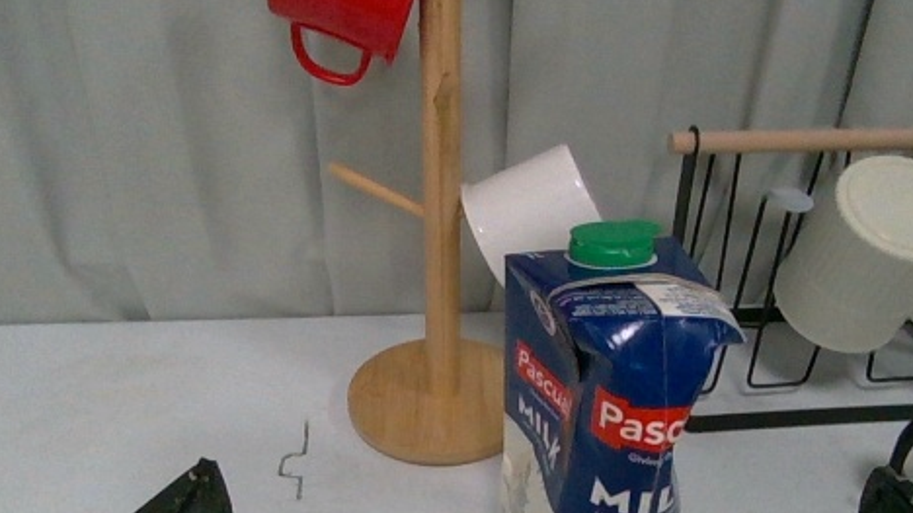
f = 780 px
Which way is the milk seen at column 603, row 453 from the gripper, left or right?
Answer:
right
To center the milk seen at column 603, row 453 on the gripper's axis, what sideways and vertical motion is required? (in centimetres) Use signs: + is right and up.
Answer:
(3.9, -9.9)
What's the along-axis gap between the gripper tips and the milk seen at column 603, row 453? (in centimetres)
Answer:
12.0
